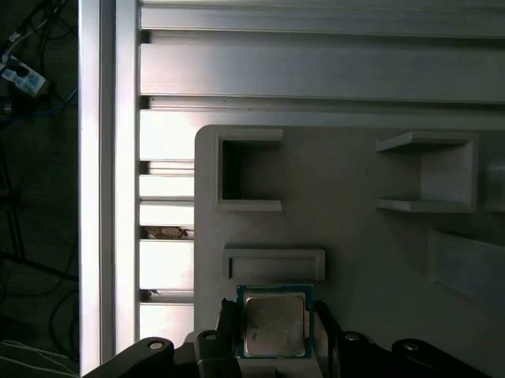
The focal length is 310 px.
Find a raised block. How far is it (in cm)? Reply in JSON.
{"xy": [274, 265], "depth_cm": 17.6}
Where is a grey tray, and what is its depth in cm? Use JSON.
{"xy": [355, 237], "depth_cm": 18.5}
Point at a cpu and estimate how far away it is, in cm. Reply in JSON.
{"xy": [272, 326], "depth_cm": 14.7}
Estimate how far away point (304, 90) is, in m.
0.189
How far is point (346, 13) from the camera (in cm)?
18.8
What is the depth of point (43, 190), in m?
1.020
